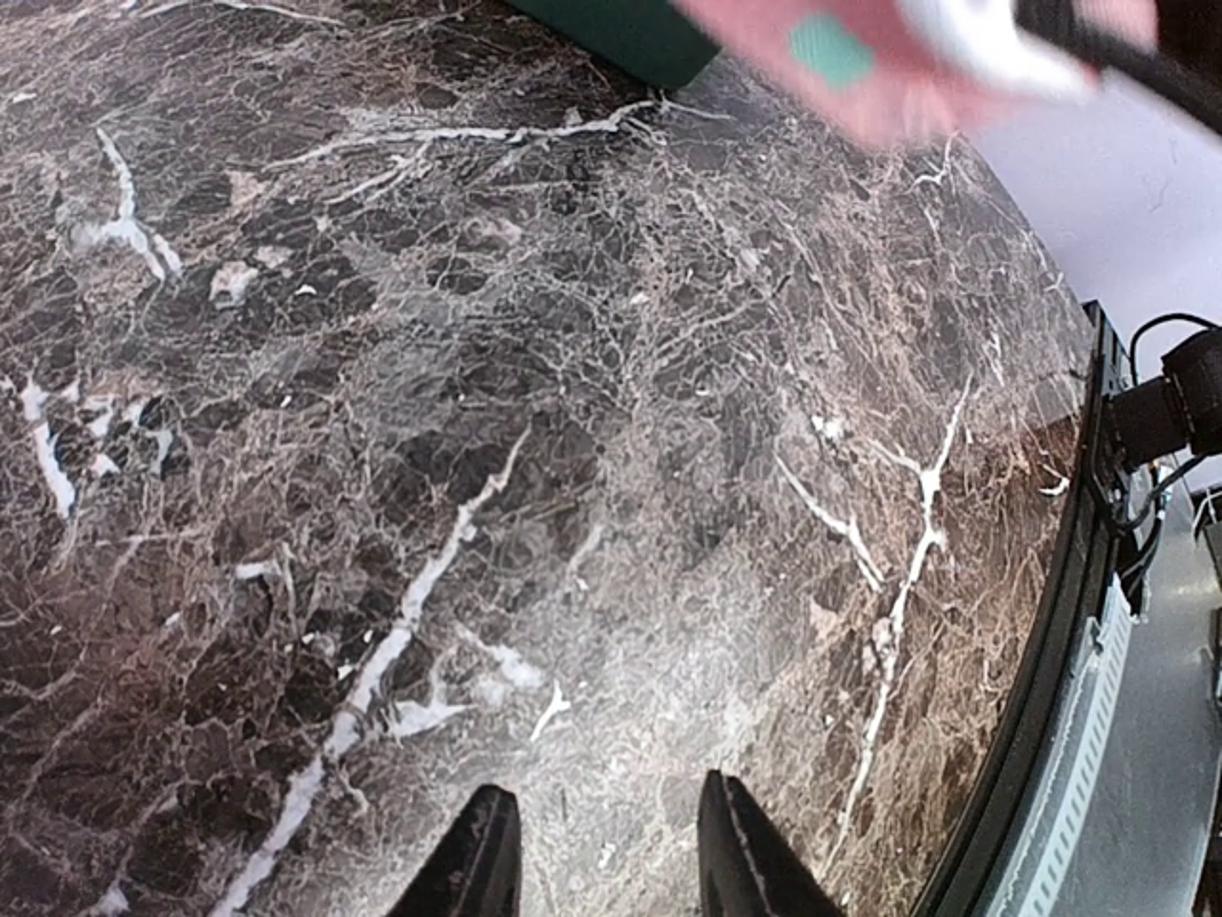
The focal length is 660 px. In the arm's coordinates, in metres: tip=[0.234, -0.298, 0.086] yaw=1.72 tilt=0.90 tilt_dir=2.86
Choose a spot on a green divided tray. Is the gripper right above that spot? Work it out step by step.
Green divided tray: pixel (642, 37)
Going straight down, the gripper lands at: (466, 764)
Gap right in the picture ≈ 0.048 m
Gap up in the picture ≈ 0.282 m
Picture right, in the arm's axes = (cos(yaw), sin(yaw)) = (cos(1.72), sin(1.72)) = (-0.149, 0.989)
Picture up, in the arm's axes = (-sin(yaw), cos(yaw)) = (-0.989, -0.149)
Move = gap right * picture right + gap up * picture up = 0.048 * (-0.149, 0.989) + 0.282 * (-0.989, -0.149) = (-0.286, 0.005) m
New position = tip + move = (0.234, -0.298) + (-0.286, 0.005) = (-0.052, -0.293) m
Length of the move = sqrt((-0.286)^2 + 0.005^2) = 0.286 m
Lined up (within 0.02 m)? 0.286 >= 0.02, so no
